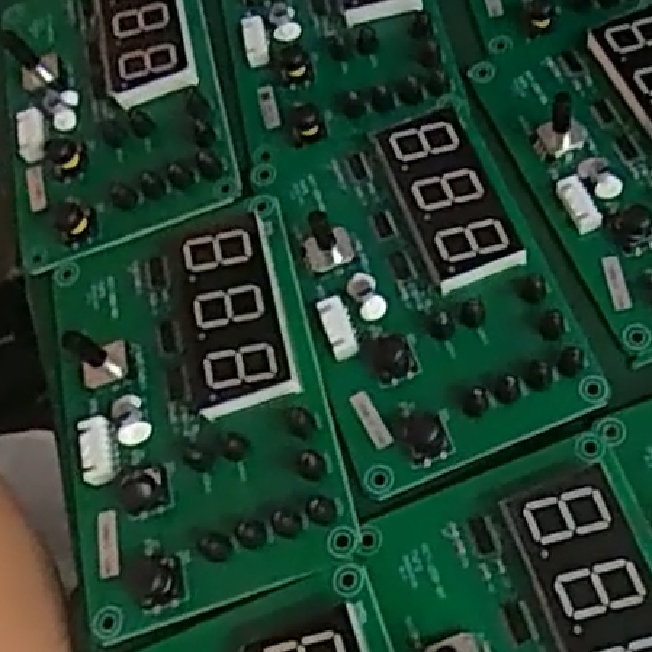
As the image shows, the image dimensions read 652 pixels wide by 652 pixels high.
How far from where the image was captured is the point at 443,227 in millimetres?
296

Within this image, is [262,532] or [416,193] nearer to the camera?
[262,532]

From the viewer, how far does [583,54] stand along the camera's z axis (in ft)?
1.068

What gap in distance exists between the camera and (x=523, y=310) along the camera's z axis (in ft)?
0.944

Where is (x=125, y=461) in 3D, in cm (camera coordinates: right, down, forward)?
(-5.6, 3.8, 29.3)

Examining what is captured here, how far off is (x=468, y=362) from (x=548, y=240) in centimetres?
4.8

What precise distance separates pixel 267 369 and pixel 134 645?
80 millimetres

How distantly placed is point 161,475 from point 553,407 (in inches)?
4.46

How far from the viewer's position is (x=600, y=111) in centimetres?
31.7

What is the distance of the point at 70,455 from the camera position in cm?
29.4

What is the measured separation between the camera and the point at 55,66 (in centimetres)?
35.7

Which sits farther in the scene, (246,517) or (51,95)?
(51,95)

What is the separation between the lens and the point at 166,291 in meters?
0.312

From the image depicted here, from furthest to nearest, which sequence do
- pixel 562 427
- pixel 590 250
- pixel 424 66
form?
pixel 424 66 > pixel 590 250 > pixel 562 427

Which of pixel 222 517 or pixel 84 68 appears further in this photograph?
pixel 84 68

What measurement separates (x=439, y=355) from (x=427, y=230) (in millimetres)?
39

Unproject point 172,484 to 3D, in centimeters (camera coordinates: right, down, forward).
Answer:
(-4.2, 4.4, 28.5)

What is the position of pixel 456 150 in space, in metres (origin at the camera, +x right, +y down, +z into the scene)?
(0.042, -0.056, 0.305)

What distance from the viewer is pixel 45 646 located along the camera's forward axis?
0.278m

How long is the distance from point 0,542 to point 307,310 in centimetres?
10.7

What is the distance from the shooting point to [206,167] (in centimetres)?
32.4

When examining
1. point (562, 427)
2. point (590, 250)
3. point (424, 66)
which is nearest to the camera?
point (562, 427)

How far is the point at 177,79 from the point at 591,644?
0.732 feet
